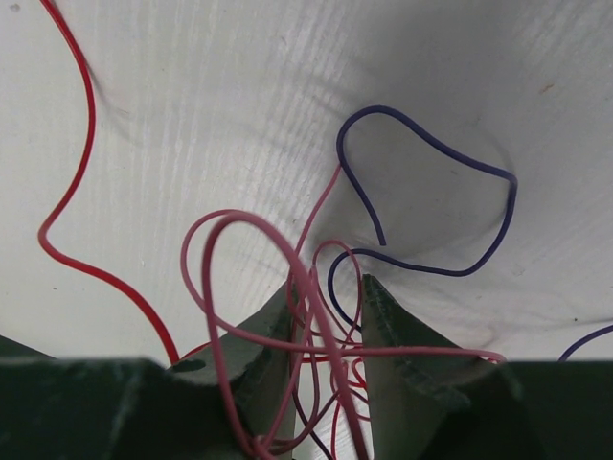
Distance from camera to the spot at pixel (370, 78): does it exceed 200 mm?
No.
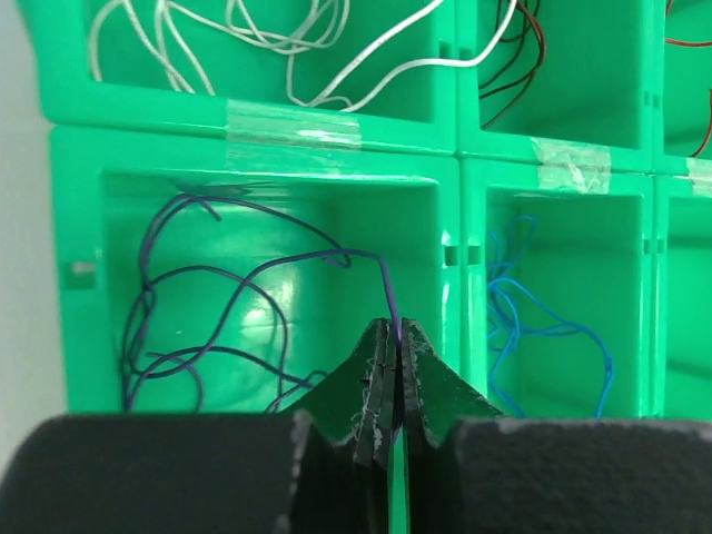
Distance from camera to the spot at pixel (169, 228): does it exceed 260 mm?
No.
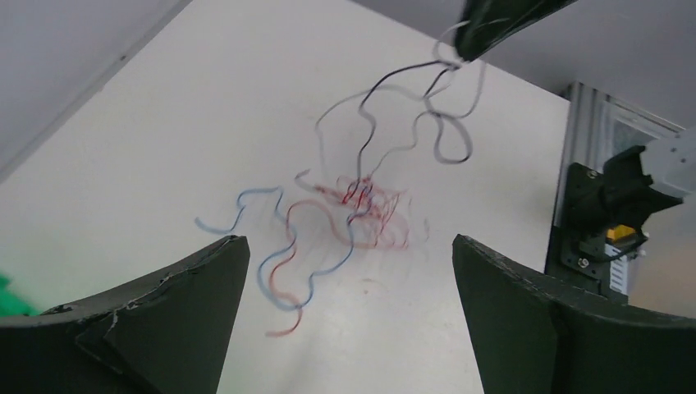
Distance from camera to the spot at pixel (299, 233): does it exceed 900 mm?
No.
